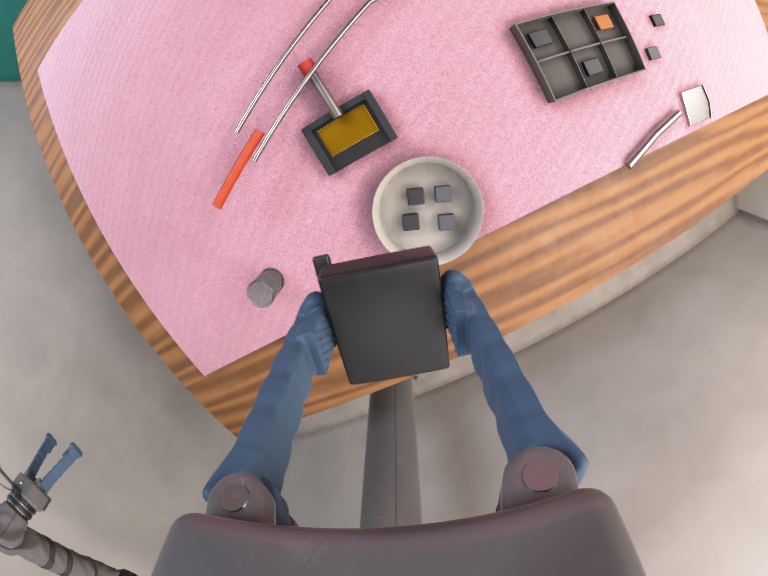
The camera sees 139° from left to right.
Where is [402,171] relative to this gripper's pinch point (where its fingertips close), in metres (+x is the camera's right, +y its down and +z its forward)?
(0.025, -0.177, 0.252)

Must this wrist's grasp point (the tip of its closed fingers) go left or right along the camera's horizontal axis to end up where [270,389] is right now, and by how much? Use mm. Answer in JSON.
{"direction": "left", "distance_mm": 44}

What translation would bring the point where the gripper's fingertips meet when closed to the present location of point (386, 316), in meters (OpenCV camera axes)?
(0.000, 0.003, -0.015)

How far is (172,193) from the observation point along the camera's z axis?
44.2 cm

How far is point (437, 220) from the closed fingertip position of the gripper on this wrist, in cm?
31.4

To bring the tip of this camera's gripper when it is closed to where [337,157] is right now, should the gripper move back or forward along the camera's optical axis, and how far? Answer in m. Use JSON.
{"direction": "forward", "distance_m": 0.239}

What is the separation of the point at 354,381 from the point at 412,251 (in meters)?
0.081

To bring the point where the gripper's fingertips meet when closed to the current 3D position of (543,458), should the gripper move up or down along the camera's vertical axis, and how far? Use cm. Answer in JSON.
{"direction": "down", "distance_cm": 2.9}

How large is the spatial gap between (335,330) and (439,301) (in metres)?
0.056

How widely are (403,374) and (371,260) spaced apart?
68 mm

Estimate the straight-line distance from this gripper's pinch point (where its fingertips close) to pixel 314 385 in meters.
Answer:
0.496

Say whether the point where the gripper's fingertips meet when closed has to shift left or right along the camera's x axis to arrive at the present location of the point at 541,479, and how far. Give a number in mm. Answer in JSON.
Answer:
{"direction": "right", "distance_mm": 34}

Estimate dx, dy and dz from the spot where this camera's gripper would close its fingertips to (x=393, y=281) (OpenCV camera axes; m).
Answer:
(0.003, -0.015, -0.023)

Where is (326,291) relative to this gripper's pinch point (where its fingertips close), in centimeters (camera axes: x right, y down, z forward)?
(-3.0, -1.0, -2.2)

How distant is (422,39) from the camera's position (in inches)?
13.70

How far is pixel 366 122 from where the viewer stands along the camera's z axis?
0.393 m

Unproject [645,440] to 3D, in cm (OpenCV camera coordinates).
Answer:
(86.7, 50.5, 71.0)

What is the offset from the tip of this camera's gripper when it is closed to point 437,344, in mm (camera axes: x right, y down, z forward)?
(28, 19, -7)

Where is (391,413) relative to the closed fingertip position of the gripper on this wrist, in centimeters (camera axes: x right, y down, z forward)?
(2.0, 35.3, 69.6)

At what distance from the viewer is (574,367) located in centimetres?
115.6
